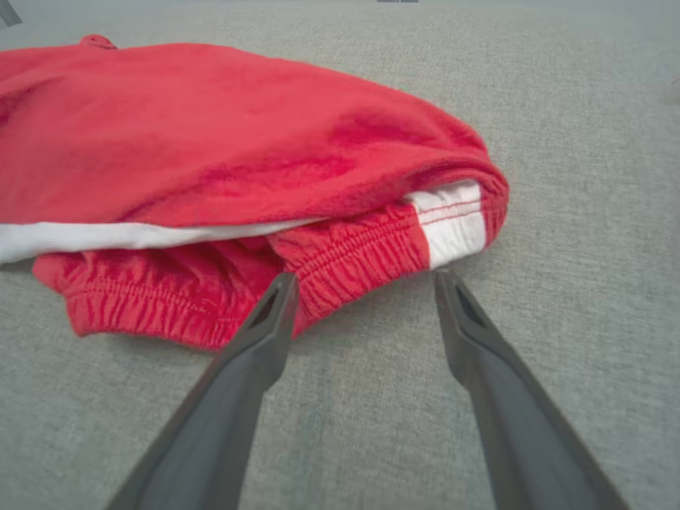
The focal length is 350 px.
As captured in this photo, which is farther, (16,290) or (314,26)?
(314,26)

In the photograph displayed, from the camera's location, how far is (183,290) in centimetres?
12.8

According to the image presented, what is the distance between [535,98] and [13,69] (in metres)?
0.281

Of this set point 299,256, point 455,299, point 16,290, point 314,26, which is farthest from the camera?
point 314,26

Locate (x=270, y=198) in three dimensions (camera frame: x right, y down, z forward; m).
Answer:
(-0.023, -0.019, 0.116)

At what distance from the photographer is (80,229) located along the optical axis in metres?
0.131

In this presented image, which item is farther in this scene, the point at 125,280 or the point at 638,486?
the point at 125,280

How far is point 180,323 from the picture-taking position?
12.4cm

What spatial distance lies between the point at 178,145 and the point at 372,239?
0.079 meters

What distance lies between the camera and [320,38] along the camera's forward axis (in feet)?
0.886

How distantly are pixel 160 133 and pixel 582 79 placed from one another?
0.764 feet

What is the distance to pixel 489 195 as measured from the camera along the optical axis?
116mm

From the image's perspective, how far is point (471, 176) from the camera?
11.4 cm

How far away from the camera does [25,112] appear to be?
15.8cm

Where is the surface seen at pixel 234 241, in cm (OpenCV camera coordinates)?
(-3.9, -0.5, 13.2)

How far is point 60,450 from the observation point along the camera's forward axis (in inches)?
5.03

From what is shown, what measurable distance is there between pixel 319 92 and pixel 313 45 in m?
0.154

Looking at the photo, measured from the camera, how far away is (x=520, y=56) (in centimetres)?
22.2

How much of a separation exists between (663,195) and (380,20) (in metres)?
0.245

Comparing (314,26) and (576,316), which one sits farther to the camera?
(314,26)

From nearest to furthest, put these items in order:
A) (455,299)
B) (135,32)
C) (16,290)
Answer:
(455,299) < (16,290) < (135,32)

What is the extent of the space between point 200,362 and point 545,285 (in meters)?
0.135

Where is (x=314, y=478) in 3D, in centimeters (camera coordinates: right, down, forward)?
(-0.8, 7.1, 11.0)
